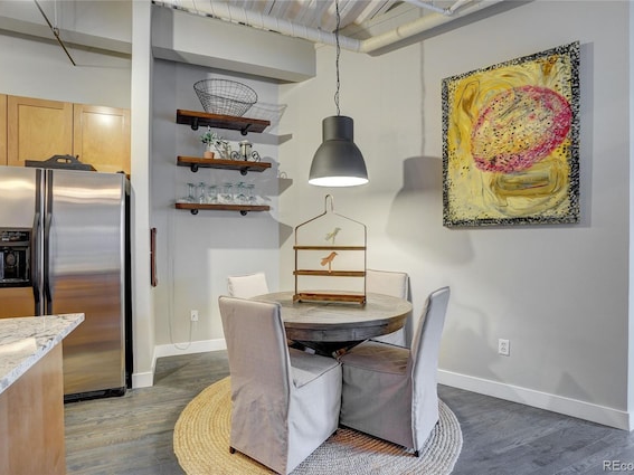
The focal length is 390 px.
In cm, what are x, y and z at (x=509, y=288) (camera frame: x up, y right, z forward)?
(-38, 140, 286)

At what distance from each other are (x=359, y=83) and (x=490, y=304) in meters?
2.33

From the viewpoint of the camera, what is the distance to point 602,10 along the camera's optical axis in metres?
2.45

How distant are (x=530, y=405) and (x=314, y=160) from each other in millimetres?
2290

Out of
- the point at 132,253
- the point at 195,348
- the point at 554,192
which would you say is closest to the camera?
the point at 554,192

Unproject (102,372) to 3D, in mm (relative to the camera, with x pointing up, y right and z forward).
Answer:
(-1005, -1596, 2920)

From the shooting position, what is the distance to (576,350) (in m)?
2.59

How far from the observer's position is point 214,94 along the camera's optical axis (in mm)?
4185

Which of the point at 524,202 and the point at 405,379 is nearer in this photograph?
the point at 405,379

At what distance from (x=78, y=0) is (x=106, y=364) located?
2.99 meters

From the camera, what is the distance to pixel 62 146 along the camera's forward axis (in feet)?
10.6

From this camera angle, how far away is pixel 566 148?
2580mm

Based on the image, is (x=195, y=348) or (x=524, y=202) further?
(x=195, y=348)

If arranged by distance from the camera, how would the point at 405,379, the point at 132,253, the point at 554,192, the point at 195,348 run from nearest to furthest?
the point at 405,379, the point at 554,192, the point at 132,253, the point at 195,348

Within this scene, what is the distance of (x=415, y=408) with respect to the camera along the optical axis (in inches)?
82.7

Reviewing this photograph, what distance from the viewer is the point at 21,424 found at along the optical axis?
1.19m

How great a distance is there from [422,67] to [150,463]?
341 cm

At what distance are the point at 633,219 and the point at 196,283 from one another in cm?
369

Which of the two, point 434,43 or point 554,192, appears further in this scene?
point 434,43

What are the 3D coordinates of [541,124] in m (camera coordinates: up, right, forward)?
(0.77, 1.53, 2.68)

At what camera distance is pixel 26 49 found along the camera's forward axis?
3484 millimetres

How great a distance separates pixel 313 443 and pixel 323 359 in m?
0.45

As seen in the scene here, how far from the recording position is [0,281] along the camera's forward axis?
2683 mm
